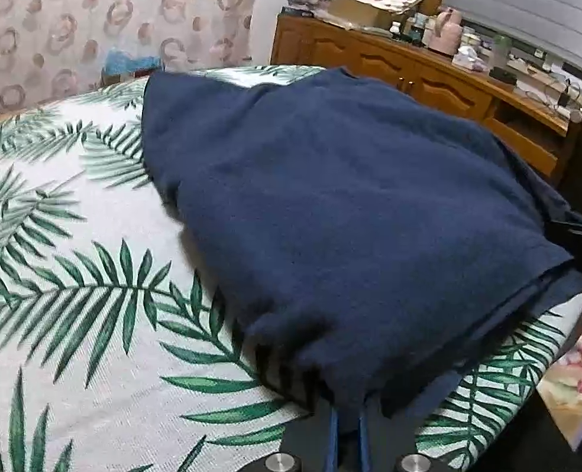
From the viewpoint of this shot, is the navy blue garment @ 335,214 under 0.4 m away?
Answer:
Yes
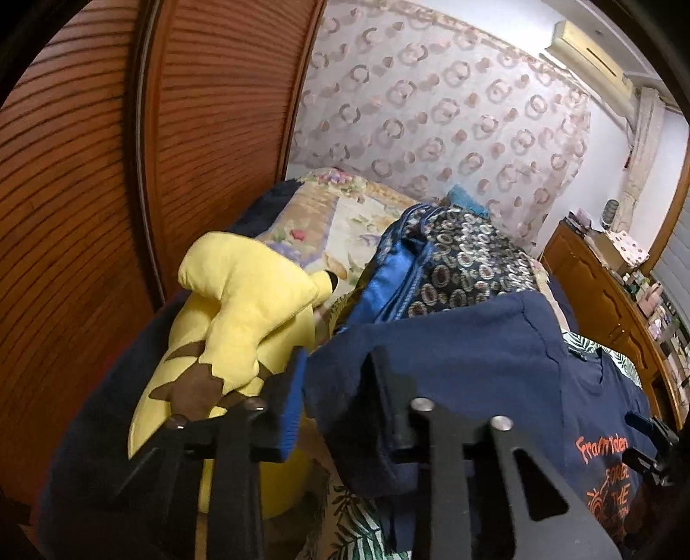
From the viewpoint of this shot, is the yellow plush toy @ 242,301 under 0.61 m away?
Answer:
Yes
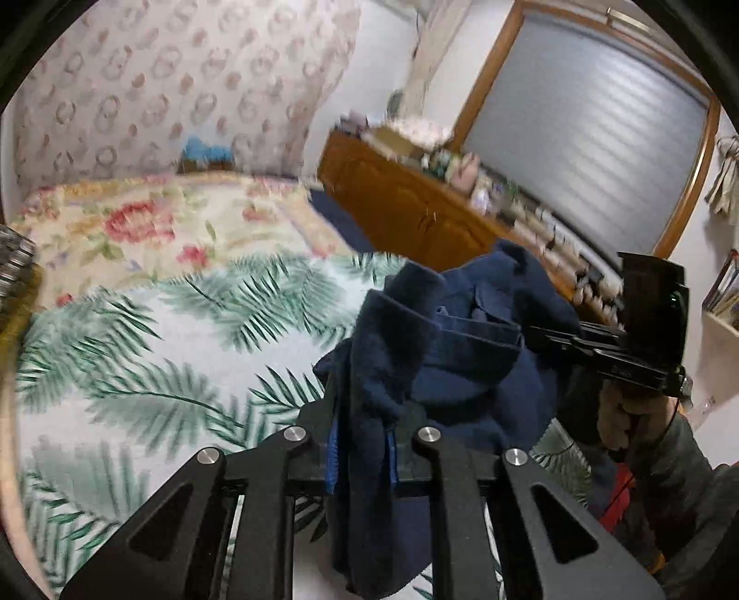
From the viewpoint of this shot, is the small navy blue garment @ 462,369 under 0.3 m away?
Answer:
Yes
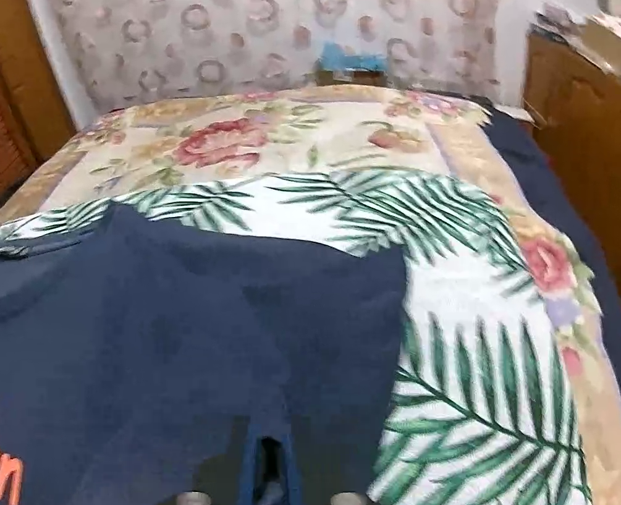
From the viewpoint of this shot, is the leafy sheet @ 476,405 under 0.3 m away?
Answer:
Yes
